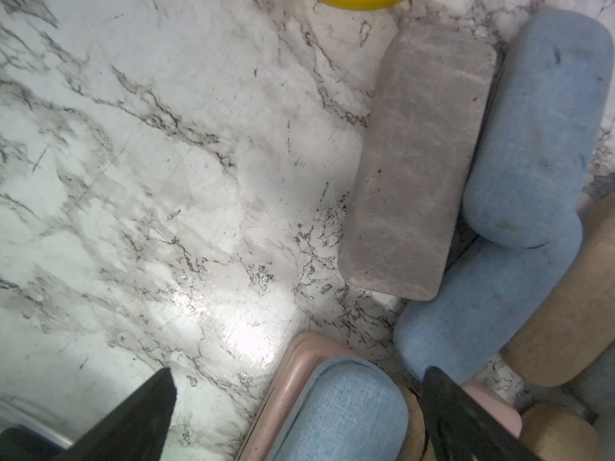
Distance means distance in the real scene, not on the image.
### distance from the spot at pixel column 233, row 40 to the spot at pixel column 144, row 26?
about 58 mm

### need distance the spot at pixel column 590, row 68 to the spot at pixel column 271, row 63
about 202 mm

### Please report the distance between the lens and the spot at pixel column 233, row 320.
about 190 mm

